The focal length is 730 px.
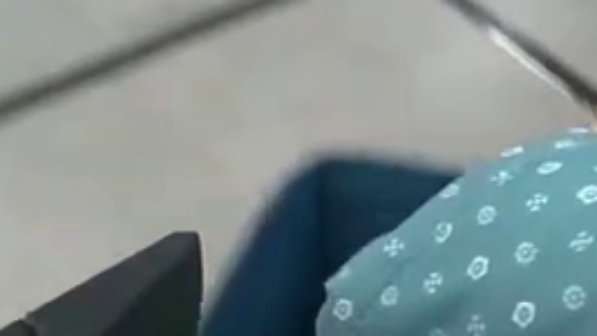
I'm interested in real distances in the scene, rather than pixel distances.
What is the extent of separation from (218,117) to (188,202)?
0.28m

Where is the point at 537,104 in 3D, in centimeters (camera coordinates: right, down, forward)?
(61.5, -16.4, 181.8)

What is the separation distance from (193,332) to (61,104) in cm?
192.8

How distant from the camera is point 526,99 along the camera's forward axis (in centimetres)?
183.4

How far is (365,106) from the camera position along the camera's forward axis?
1848 millimetres

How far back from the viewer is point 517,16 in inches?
81.42

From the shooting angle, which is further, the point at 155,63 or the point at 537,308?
the point at 155,63

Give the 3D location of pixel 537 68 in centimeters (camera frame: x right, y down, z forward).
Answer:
(65.1, -27.0, 192.1)

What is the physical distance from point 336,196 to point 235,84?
1.60 m

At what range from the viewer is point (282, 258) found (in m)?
0.34

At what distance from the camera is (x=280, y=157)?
1.74 metres

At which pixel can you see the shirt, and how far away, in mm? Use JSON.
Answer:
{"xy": [564, 299], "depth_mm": 90}

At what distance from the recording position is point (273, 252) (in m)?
0.34

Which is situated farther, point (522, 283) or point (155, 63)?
point (155, 63)

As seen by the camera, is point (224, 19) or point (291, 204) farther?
point (224, 19)

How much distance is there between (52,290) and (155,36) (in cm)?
84.2

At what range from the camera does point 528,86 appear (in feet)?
6.13

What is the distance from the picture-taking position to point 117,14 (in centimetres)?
217.4
